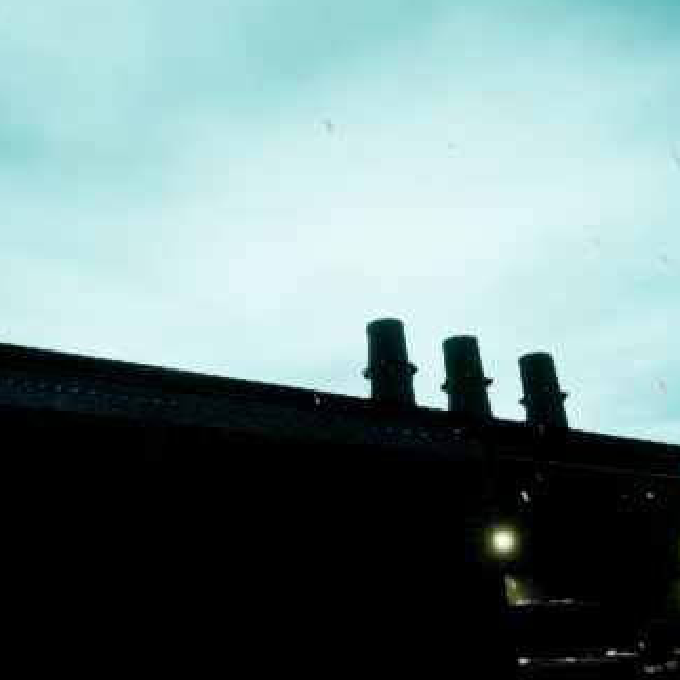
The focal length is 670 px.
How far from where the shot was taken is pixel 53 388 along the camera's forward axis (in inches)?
131

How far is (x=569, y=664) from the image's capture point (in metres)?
11.8

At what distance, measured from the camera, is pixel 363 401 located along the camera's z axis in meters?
25.8

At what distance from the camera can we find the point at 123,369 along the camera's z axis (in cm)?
2065
